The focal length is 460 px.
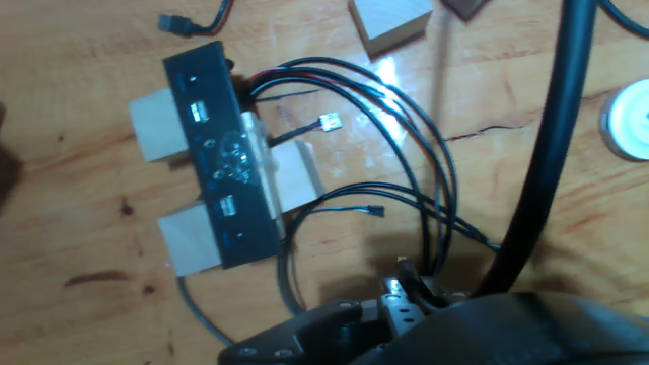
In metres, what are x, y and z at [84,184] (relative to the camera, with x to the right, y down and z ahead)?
(-0.218, 0.000, 0.409)

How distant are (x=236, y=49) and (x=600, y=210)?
12.73 inches

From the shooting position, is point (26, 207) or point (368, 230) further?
point (26, 207)

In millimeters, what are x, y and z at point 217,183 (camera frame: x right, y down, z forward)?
(-77, -1, 310)

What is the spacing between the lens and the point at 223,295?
15.75 inches

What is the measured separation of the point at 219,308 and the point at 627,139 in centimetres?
35.2

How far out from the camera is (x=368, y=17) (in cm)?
32.7

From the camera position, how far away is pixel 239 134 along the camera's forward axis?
0.306 metres

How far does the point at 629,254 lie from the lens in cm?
36.3

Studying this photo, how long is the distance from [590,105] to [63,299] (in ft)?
1.566

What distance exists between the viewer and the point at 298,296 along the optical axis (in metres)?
0.394

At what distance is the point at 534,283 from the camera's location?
0.372m

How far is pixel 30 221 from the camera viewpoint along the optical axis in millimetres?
415

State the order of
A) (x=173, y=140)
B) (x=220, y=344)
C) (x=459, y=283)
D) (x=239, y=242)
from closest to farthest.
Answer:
(x=239, y=242) < (x=173, y=140) < (x=459, y=283) < (x=220, y=344)

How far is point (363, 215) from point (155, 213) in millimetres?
182

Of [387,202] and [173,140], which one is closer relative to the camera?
[173,140]

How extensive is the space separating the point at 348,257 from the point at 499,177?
0.139m

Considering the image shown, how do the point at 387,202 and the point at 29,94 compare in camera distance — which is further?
the point at 29,94

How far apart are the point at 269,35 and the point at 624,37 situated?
0.920 ft

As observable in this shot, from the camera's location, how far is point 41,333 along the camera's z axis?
1.374ft

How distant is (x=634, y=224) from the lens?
1.186 feet

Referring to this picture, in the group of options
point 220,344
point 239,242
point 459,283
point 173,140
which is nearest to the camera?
point 239,242

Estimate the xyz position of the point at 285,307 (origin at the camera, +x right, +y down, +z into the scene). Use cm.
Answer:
(-3.9, 10.6, 39.5)
